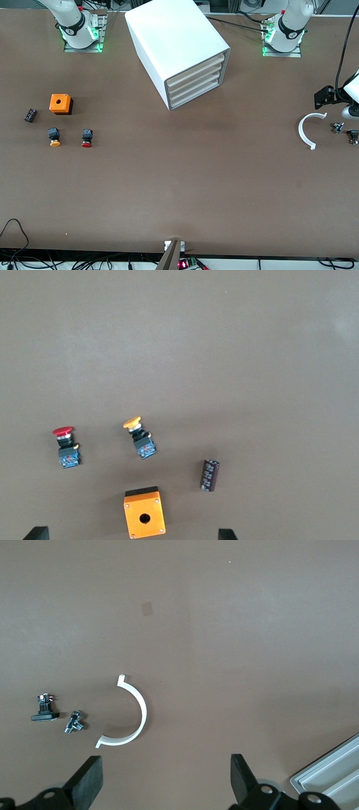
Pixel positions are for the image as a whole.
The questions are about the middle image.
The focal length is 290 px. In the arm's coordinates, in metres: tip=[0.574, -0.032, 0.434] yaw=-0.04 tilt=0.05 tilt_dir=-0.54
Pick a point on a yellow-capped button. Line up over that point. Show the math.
Yellow-capped button: pixel (140, 437)
Where the gripper would land: (138, 431)
Error right in the picture ≈ 0.005 m
Error up in the picture ≈ -0.012 m
Picture right, in the arm's axes = (cos(yaw), sin(yaw)) = (cos(-0.04), sin(-0.04)) = (0.999, -0.040)
Picture up, in the arm's axes = (-sin(yaw), cos(yaw)) = (0.040, 0.999)
Move = error right · picture right + error up · picture up = 0.005 · (0.999, -0.040) + (-0.012) · (0.040, 0.999) = (0.005, -0.012) m
New position = tip + move = (0.574, -0.032) + (0.005, -0.012) = (0.579, -0.044) m
Distance to move = √(0.005² + (-0.012)²) = 0.013 m
Lined up already (within 0.02 m)? 0.013 < 0.02, so yes
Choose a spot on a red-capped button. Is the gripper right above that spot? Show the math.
Red-capped button: pixel (64, 446)
Where the gripper would land: (138, 431)
Error right in the picture ≈ -0.146 m
Error up in the picture ≈ -0.028 m
Picture right, in the arm's axes = (cos(yaw), sin(yaw)) = (cos(-0.04), sin(-0.04)) = (0.999, -0.040)
Picture up, in the arm's axes = (-sin(yaw), cos(yaw)) = (0.040, 0.999)
Move = error right · picture right + error up · picture up = -0.146 · (0.999, -0.040) + (-0.028) · (0.040, 0.999) = (-0.147, -0.022) m
New position = tip + move = (0.574, -0.032) + (-0.147, -0.022) = (0.427, -0.054) m
Distance to move = √((-0.147)² + (-0.022)²) = 0.149 m
Lined up (within 0.02 m)? 0.149 ≥ 0.02, so no
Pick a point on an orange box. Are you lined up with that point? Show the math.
Orange box: pixel (144, 514)
Where the gripper would land: (138, 431)
Error right in the picture ≈ 0.010 m
Error up in the picture ≈ -0.165 m
Picture right, in the arm's axes = (cos(yaw), sin(yaw)) = (cos(-0.04), sin(-0.04)) = (0.999, -0.040)
Picture up, in the arm's axes = (-sin(yaw), cos(yaw)) = (0.040, 0.999)
Move = error right · picture right + error up · picture up = 0.010 · (0.999, -0.040) + (-0.165) · (0.040, 0.999) = (0.003, -0.165) m
New position = tip + move = (0.574, -0.032) + (0.003, -0.165) = (0.577, -0.197) m
Distance to move = √(0.003² + (-0.165)²) = 0.165 m
Lined up (within 0.02 m)? 0.165 ≥ 0.02, so no
